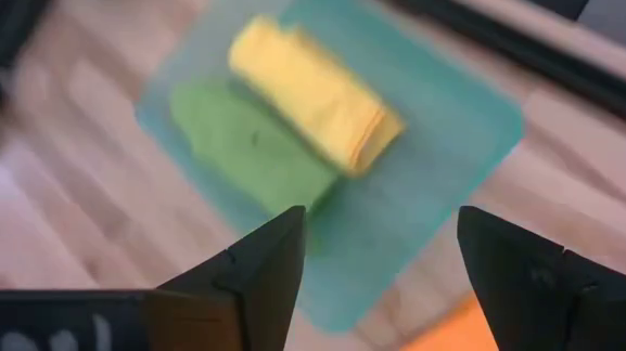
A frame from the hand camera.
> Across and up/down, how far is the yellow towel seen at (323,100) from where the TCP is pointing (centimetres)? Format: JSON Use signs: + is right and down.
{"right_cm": -2.7, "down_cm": -0.3}
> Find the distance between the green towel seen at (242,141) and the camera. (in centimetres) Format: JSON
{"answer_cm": 28.3}
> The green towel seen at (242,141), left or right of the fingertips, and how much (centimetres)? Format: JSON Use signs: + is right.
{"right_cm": -9.4}
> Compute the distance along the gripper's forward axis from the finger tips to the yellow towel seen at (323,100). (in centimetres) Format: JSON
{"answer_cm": 16.9}
